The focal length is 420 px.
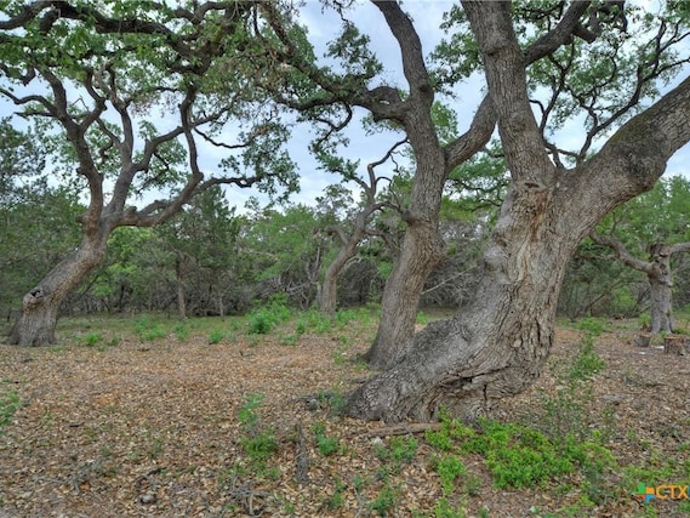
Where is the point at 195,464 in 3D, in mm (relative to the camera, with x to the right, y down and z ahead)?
(-1130, 1555, 3184)

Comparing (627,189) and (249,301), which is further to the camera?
(249,301)

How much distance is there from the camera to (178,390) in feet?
16.9

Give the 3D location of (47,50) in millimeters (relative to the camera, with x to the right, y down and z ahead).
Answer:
(-2759, -1937, 3917)

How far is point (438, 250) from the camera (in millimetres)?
5752

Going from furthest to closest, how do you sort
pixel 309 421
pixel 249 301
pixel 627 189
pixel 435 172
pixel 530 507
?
pixel 249 301 > pixel 435 172 > pixel 309 421 > pixel 627 189 > pixel 530 507

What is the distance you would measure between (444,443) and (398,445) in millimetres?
355

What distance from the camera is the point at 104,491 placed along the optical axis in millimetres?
2855

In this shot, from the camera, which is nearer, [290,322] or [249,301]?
[290,322]

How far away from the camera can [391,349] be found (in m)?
6.18

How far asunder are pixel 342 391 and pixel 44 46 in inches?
176

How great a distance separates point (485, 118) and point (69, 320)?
56.7 feet

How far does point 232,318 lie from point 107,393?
14.2 meters

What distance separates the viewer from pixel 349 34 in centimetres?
645

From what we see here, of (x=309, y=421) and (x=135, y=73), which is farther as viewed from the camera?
(x=135, y=73)

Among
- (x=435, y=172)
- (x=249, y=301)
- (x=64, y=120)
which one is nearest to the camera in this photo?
(x=435, y=172)

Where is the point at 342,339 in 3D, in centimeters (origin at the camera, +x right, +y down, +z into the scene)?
(-5, 174, 909)

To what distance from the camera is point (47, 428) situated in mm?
3900

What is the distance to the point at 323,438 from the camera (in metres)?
3.24

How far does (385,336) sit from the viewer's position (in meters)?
6.23

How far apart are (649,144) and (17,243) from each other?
1397 cm

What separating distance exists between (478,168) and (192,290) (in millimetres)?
15337

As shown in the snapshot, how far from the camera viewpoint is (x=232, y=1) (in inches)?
200
